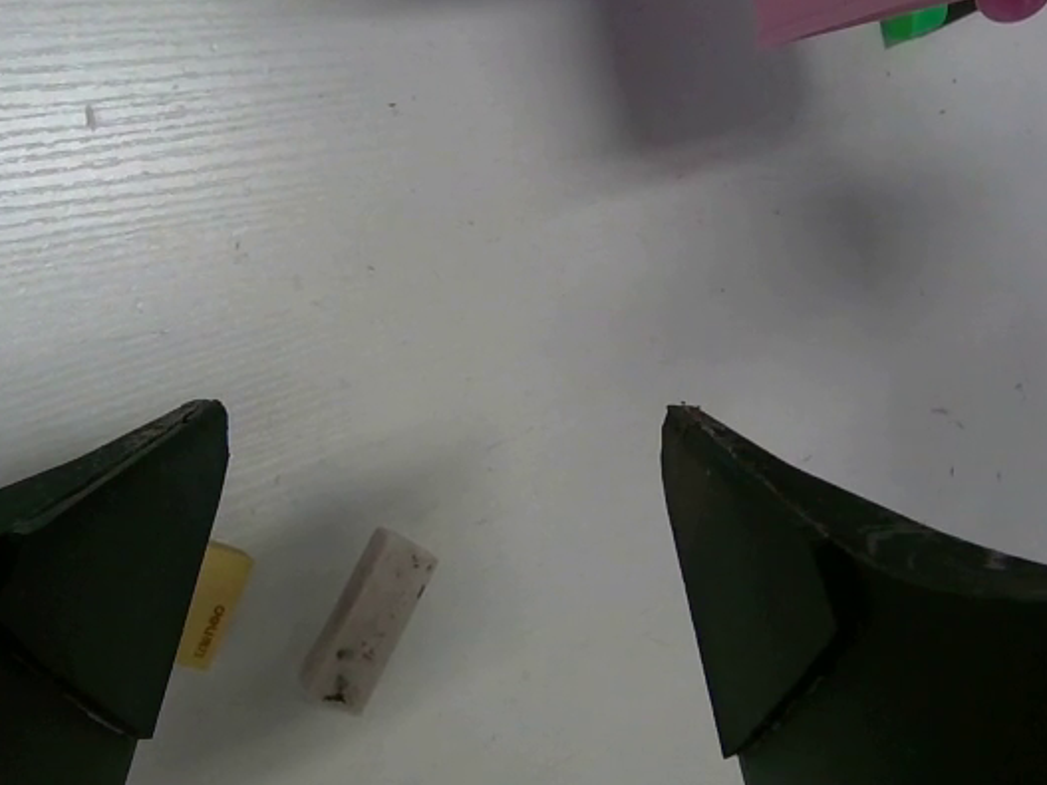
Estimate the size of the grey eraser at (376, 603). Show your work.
Physical size ≈ 5.4 cm
Edge pixels: (326, 702), (409, 539)
Size in pixels = √((409 - 326)² + (702 - 539)²) = 183 px
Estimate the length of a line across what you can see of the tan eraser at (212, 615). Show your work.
Physical size ≈ 3.4 cm
Edge pixels: (198, 669), (232, 546)
Size in pixels = √((232 - 198)² + (669 - 546)²) = 128 px
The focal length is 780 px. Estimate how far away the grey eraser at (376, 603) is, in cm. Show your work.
Depth = focal length × physical size / size in pixels = 780 × 5.4 / 183 = 23.0 cm
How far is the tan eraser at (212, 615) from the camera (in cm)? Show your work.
Depth = focal length × physical size / size in pixels = 780 × 3.4 / 128 = 20.7 cm
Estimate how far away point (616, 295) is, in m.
0.305
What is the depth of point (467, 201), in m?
0.270
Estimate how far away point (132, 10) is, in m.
0.214
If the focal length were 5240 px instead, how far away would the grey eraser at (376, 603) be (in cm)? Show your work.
Depth = focal length × physical size / size in pixels = 5240 × 5.4 / 183 = 154.6 cm
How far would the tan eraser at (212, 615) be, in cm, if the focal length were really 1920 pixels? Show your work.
Depth = focal length × physical size / size in pixels = 1920 × 3.4 / 128 = 51.0 cm
